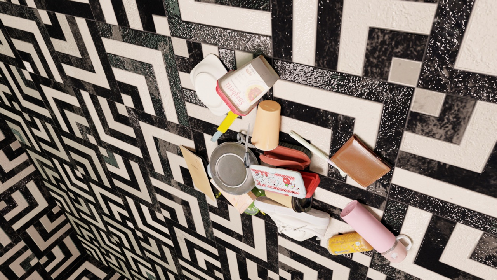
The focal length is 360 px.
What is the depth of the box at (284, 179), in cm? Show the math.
Endpoints: (251, 173), (319, 183)
Physical size ≈ 19.7 cm
Size in the image = √((319 − 251)² + (183 − 173)²) = 69 px
Distance from the camera = focal length × physical size / size in the image = 360 × 19.7 / 69 = 102.8 cm
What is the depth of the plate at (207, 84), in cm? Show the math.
Endpoints: (202, 59), (226, 114)
Physical size ≈ 17.2 cm
Size in the image = √((226 − 202)² + (114 − 59)²) = 60 px
Distance from the camera = focal length × physical size / size in the image = 360 × 17.2 / 60 = 103.2 cm
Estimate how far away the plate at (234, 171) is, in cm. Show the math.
Endpoints: (231, 141), (231, 194)
Physical size ≈ 16.9 cm
Size in the image = 194 − 141 = 53 px
Distance from the camera = focal length × physical size / size in the image = 360 × 16.9 / 53 = 114.8 cm
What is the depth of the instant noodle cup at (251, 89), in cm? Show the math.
Endpoints: (224, 102), (271, 65)
Physical size ≈ 15.0 cm
Size in the image = √((271 − 224)² + (102 − 65)²) = 60 px
Distance from the camera = focal length × physical size / size in the image = 360 × 15.0 / 60 = 90.0 cm
